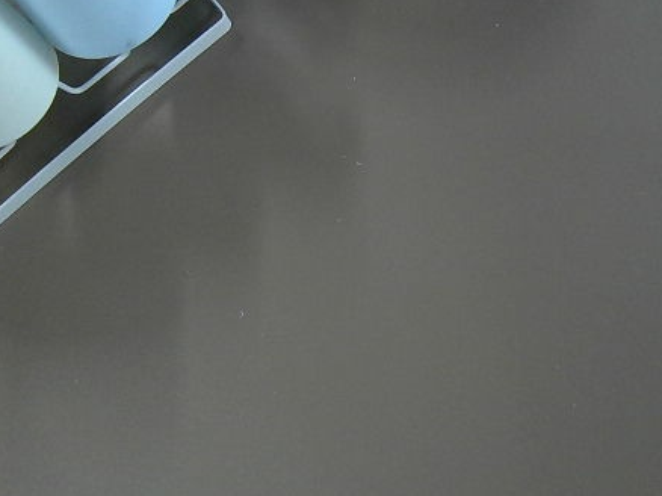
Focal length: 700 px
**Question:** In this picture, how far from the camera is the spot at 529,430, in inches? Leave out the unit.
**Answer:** 15.1

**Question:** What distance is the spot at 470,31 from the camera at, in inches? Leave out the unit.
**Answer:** 16.3

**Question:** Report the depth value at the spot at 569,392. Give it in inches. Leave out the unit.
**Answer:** 15.1

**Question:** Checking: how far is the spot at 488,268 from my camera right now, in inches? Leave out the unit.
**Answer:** 15.6

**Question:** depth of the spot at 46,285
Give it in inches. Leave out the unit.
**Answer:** 16.6

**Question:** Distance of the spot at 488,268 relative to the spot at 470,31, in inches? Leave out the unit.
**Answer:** 5.6

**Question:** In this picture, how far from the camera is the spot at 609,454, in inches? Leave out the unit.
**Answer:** 14.9

